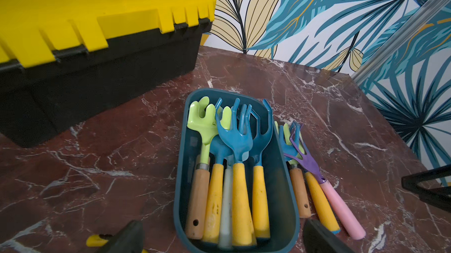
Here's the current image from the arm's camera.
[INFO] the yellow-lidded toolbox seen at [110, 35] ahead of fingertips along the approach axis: 165 millimeters
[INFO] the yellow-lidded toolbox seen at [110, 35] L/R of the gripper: left
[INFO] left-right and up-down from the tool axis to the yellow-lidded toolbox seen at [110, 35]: 133 millimeters left; 93 millimeters up
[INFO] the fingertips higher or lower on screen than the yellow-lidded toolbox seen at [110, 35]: lower
